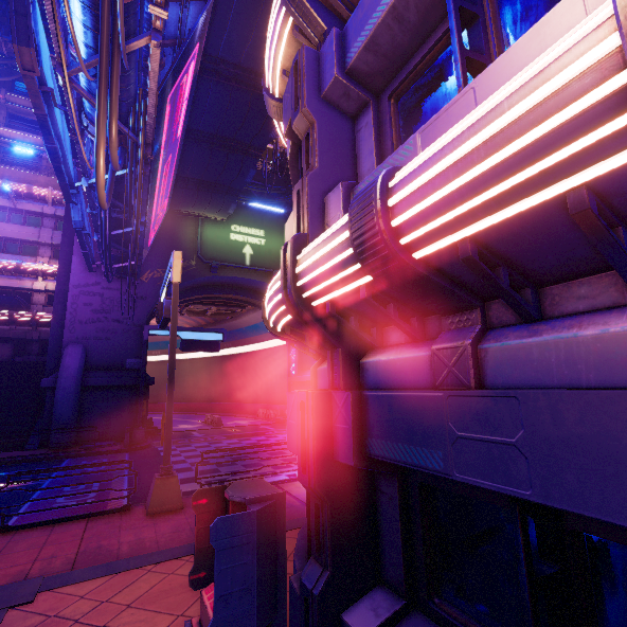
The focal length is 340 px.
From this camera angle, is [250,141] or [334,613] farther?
[250,141]

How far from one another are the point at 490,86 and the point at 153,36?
8038mm

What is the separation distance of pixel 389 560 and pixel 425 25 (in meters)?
5.87

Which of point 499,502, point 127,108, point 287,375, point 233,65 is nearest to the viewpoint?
point 499,502

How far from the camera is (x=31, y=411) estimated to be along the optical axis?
2212cm

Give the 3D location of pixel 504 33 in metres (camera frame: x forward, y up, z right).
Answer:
(3.23, 2.64, 1.81)

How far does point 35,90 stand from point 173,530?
11205 mm

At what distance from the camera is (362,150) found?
15.4 feet

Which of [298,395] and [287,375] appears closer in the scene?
[298,395]

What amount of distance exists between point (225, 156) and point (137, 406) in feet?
54.5

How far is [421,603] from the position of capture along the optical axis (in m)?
3.34

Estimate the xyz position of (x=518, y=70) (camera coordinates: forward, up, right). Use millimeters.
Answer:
(2320, 1650, 1395)

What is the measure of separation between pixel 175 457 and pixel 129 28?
1645cm

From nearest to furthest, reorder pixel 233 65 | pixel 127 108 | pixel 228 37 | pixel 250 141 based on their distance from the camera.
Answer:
pixel 127 108, pixel 228 37, pixel 233 65, pixel 250 141

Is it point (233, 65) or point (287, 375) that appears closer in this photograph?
point (233, 65)

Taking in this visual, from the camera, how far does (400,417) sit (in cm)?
305

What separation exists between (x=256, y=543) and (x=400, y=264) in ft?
9.46

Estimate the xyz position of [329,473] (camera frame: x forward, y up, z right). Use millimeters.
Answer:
(3677, -1762, 182)

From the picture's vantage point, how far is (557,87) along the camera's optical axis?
1.55 meters

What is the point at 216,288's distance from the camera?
29490mm

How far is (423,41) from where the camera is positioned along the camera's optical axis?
3933 millimetres

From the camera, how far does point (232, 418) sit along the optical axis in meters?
36.6

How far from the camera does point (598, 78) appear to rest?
4.67ft
